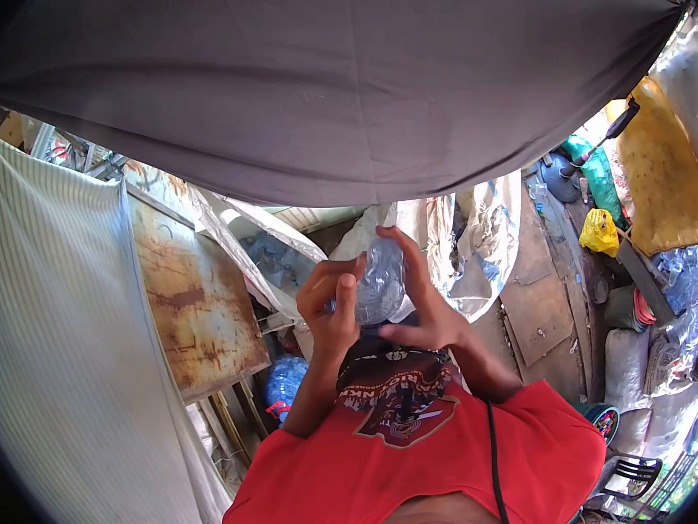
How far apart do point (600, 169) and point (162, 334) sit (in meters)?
2.606

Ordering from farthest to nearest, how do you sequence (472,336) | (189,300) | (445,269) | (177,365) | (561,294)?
(561,294) > (445,269) > (189,300) > (177,365) > (472,336)

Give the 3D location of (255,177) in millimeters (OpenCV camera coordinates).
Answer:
(-221, -193, 578)

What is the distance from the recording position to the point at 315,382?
1.107 feet

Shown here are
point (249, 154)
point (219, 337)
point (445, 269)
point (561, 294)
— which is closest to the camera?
point (249, 154)

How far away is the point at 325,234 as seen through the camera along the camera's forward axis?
61.91 inches

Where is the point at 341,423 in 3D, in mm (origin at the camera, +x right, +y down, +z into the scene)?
(-13, 227, 326)

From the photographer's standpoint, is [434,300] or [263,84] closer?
[434,300]

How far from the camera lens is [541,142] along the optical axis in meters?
0.746

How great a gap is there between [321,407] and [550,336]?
162.9cm

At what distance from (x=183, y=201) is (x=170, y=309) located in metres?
0.477

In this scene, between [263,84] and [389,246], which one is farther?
[263,84]

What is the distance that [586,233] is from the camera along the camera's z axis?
132.4 cm

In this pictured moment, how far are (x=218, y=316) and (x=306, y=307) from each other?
0.850 m

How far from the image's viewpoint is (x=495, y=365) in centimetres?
32.9

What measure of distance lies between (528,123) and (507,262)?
76.9 cm

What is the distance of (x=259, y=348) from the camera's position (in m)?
1.200

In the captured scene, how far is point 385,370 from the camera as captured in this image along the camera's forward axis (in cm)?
47.9

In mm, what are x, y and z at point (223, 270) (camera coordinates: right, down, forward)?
(-597, 46, 1179)

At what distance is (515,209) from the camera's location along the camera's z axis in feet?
3.221

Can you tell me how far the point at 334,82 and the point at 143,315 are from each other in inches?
24.86

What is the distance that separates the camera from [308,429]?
0.340m

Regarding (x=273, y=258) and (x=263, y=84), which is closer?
(x=263, y=84)
